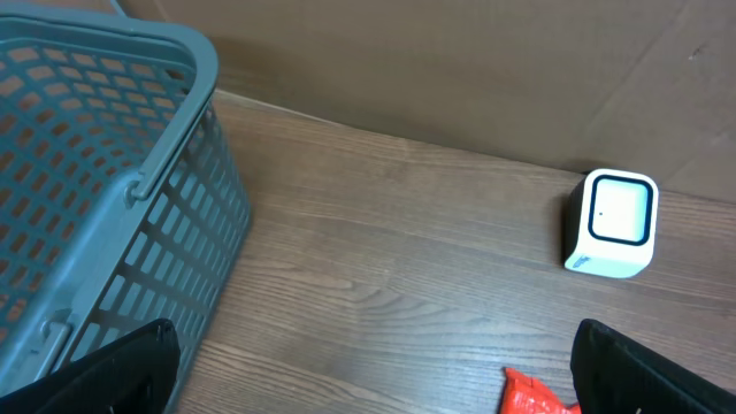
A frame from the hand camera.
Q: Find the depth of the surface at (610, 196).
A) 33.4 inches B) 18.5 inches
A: B)
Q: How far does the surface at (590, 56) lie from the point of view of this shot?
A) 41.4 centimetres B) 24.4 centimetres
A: A)
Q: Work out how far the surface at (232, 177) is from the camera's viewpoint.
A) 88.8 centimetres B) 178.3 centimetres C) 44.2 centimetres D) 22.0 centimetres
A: C)
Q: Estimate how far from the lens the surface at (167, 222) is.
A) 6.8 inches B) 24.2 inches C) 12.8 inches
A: C)
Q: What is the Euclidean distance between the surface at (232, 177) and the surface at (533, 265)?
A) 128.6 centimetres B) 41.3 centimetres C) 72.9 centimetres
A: B)
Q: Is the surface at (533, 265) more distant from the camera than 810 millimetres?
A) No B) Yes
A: A)
